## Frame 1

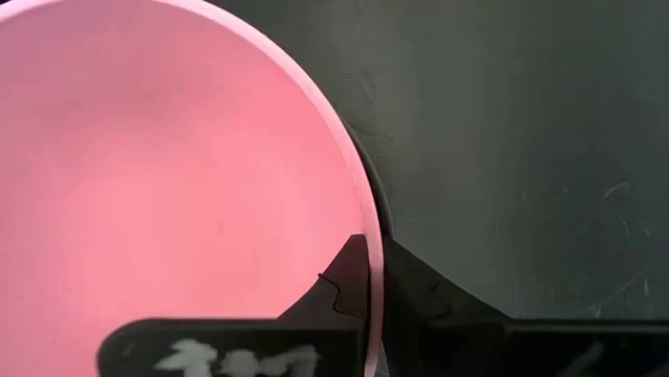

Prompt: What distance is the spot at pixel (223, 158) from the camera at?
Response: 13.6 centimetres.

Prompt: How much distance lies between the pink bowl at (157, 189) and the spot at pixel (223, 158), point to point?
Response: 3.2 centimetres.

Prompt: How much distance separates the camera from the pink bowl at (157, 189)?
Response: 14.0 centimetres.

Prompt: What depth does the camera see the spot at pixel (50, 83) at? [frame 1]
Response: 12.0 centimetres.

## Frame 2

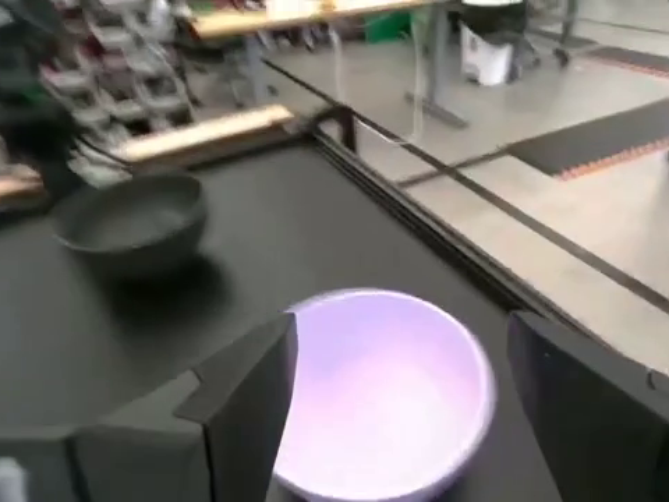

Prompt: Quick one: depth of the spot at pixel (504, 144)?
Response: 263.4 centimetres.

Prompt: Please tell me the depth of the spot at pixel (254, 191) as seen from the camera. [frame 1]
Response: 13.6 centimetres.

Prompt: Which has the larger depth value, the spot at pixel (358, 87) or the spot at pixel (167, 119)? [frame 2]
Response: The spot at pixel (358, 87).

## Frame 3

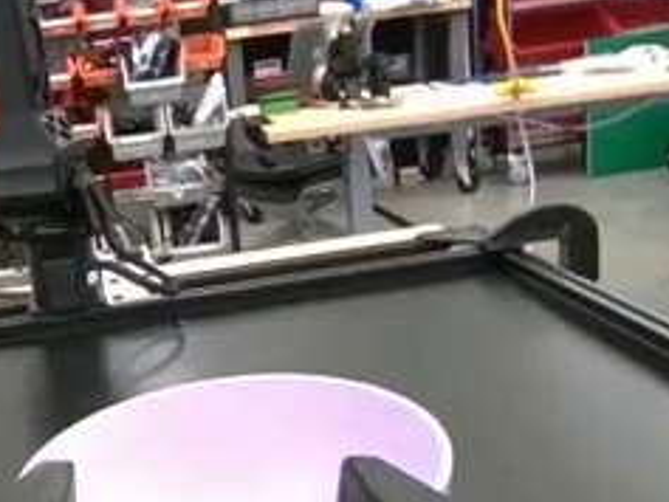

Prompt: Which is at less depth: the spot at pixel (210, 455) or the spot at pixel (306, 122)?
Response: The spot at pixel (210, 455).

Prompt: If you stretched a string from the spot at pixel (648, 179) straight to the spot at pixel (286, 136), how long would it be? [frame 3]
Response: 255.4 centimetres.

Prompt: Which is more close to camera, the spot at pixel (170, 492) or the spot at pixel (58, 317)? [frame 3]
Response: The spot at pixel (170, 492).

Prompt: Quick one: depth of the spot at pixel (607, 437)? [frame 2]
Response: 6.8 centimetres.

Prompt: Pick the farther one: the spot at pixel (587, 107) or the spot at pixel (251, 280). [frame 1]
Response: The spot at pixel (587, 107).

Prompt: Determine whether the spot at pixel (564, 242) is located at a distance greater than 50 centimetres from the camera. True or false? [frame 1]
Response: False.

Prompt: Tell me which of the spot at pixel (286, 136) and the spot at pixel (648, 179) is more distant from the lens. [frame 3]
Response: The spot at pixel (648, 179).

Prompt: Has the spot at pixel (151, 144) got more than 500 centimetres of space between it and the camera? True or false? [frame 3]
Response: False.

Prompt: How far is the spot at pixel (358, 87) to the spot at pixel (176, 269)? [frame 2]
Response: 338.2 centimetres.

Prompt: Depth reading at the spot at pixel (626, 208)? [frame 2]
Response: 200.3 centimetres.

